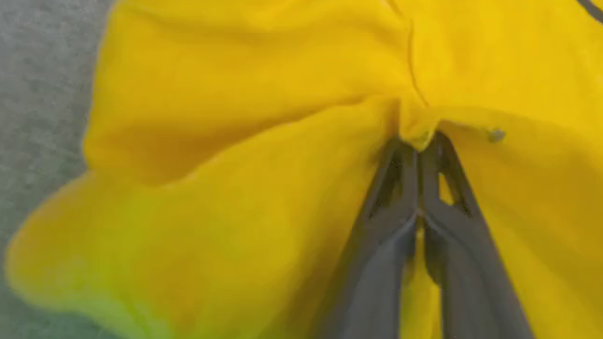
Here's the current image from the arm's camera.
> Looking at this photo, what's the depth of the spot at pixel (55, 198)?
9.2cm
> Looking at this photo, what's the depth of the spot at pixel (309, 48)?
9.8cm
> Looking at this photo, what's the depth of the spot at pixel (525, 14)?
11.3cm
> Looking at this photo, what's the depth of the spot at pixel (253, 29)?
9.6cm
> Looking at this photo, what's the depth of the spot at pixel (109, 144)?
9.1cm
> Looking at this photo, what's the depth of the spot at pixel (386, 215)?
8.1cm
